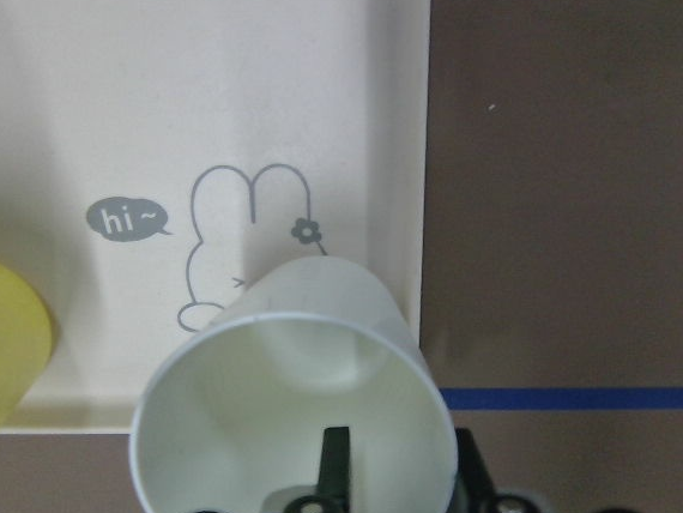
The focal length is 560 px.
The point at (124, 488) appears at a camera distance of 0.234 m.
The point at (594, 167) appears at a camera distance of 0.191 m.
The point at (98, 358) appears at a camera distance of 0.215 m.
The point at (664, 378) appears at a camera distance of 0.215 m.
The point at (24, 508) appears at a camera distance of 0.238 m.
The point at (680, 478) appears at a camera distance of 0.229 m.
